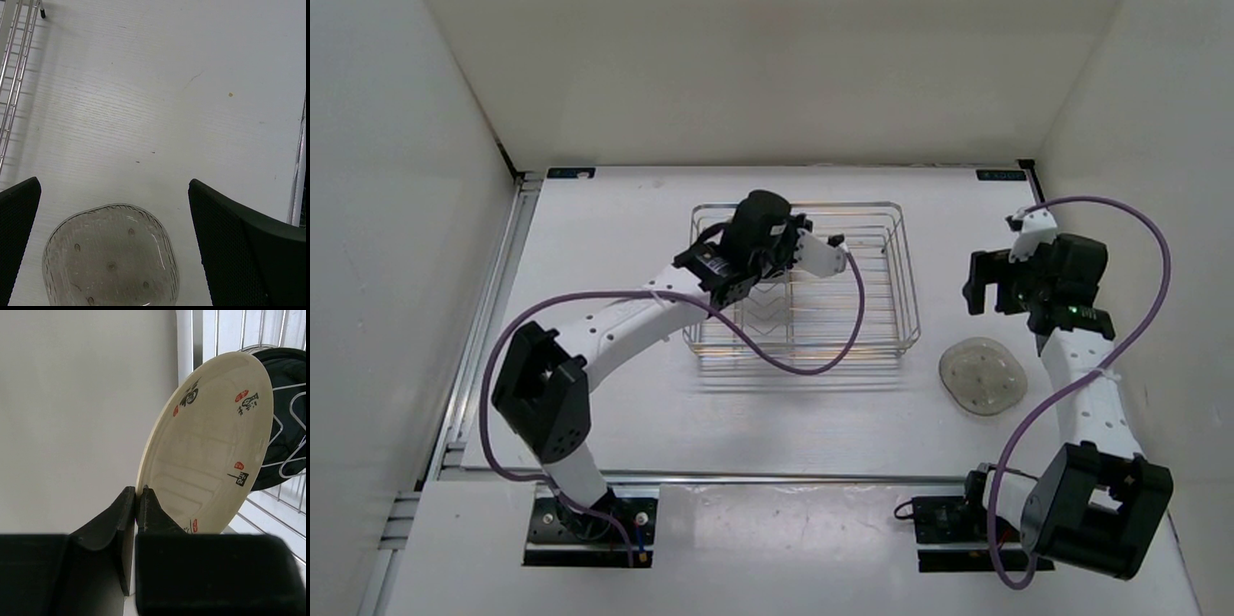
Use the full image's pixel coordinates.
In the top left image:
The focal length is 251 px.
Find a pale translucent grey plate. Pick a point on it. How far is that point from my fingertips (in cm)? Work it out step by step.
Where the fingertips would meet: pixel (113, 184), depth ≈ 14.9 cm
Pale translucent grey plate: pixel (109, 257), depth ≈ 29.1 cm
Ahead = object depth - fingertip depth = 29.1 - 14.9 = 14.2 cm
Right of the fingertips ≈ -1.1 cm
Down from the fingertips ≈ 10.2 cm
Total distance = √(ahead² + right² + down²) = √(14.2² + (-1.1)² + 10.2²) = 17.5 cm
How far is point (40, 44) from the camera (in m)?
0.314
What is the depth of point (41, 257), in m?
0.292
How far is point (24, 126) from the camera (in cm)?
30.5
